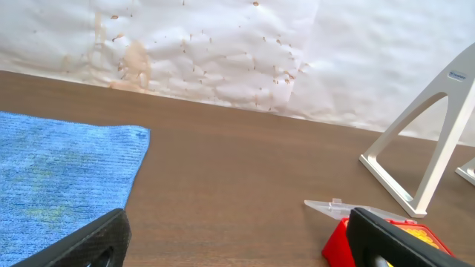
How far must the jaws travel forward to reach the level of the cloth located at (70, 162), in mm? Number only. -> 195
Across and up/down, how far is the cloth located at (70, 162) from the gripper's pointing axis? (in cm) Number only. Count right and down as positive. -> [-23.9, 10.9]
